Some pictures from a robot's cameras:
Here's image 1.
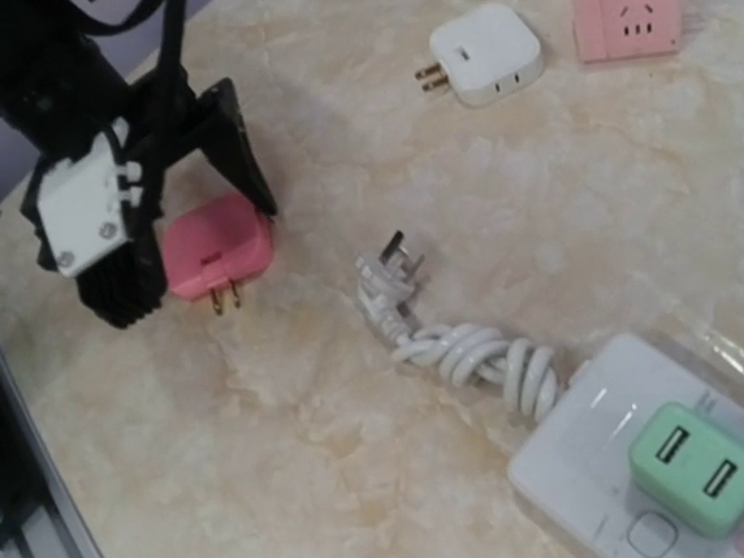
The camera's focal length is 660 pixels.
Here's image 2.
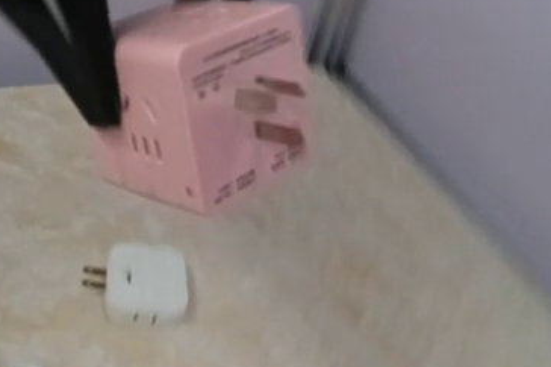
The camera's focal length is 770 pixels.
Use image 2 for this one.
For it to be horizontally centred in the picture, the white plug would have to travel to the right.
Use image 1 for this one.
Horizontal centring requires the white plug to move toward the left.
